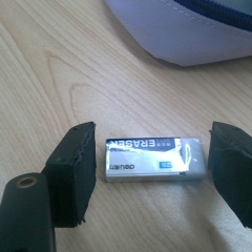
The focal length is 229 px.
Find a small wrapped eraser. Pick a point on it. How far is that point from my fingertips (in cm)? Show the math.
Where the fingertips would meet: at (151, 139), depth ≈ 11.2 cm
Small wrapped eraser: at (153, 159), depth ≈ 9.8 cm
Forward = object depth − fingertip depth = 9.8 − 11.2 = -1.4 cm
Right of the fingertips ≈ 0.0 cm
Down from the fingertips ≈ 0.8 cm
Distance = √(forward² + right² + down²) = √((-1.4)² + 0.0² + 0.8²) = 1.6 cm
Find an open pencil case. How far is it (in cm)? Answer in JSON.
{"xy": [226, 31], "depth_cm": 10.8}
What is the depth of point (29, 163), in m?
0.11
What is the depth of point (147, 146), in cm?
10.0
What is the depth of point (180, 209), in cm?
9.9
